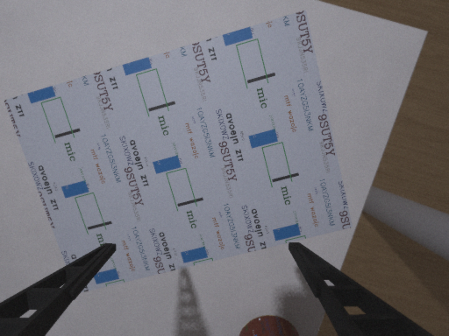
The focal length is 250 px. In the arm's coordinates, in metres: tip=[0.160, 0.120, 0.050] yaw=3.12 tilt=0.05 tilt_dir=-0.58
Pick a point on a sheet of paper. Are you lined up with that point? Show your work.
Sheet of paper: pixel (188, 153)
Going straight down, the gripper lands at: (215, 198)
Offset right in the picture: about -0.026 m
Offset up in the picture: about 0.044 m
Picture right, in the arm's axes = (cos(yaw), sin(yaw)) = (cos(3.12), sin(3.12)) = (-1.000, 0.022)
Picture up, in the arm's axes = (-sin(yaw), cos(yaw)) = (-0.022, -1.000)
Move = offset right * picture right + offset up * picture up = -0.026 * (-1.000, 0.022) + 0.044 * (-0.022, -1.000) = (0.025, -0.045) m
Target = tip + move = (0.160, 0.120) + (0.025, -0.045) = (0.185, 0.075) m
Length of the move = sqrt(0.025^2 + (-0.045)^2) = 0.051 m
Lined up (within 0.02 m)? 0.051 >= 0.02, so no
